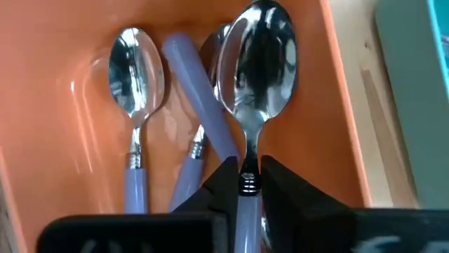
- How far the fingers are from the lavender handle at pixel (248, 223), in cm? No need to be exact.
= 3
